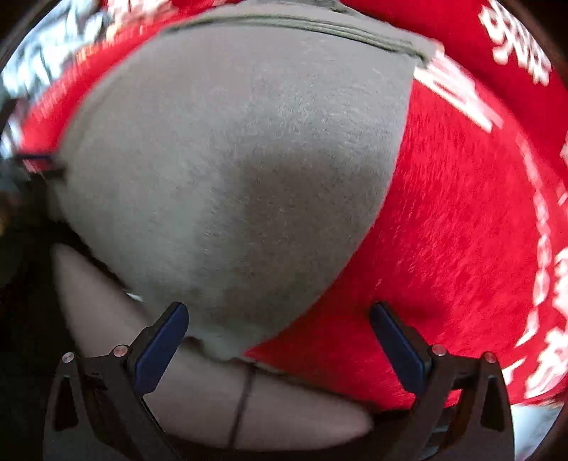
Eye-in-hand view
Along the camera's viewing axis, point (x=234, y=136) is 122 mm out.
The image puts point (x=327, y=231) at a depth of 113 mm.
The straight-line distance between point (x=198, y=183) and point (x=234, y=136) is 36 mm.
